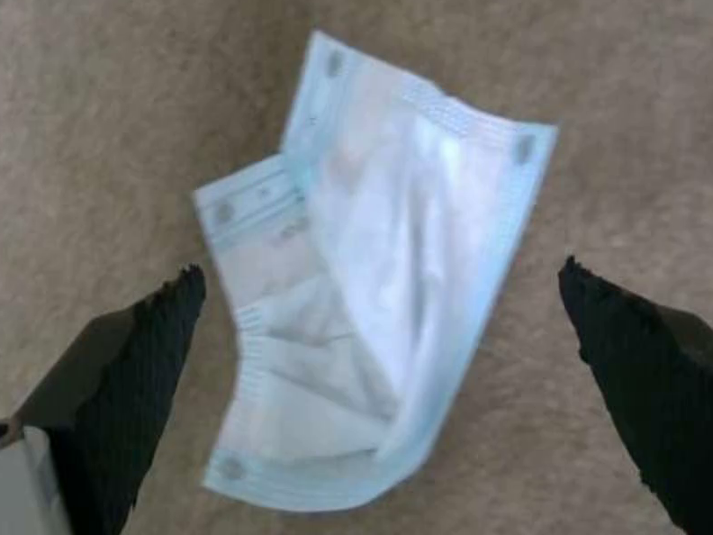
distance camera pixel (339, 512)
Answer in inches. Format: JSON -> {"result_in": 6.2}
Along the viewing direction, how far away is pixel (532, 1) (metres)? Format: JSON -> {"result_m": 0.153}
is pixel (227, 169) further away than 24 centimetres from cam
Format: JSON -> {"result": false}
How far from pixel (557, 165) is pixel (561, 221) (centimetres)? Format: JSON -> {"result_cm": 1.4}
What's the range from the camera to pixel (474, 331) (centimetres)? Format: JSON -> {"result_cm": 14.1}
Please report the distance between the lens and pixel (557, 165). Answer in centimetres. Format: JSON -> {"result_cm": 14.6}
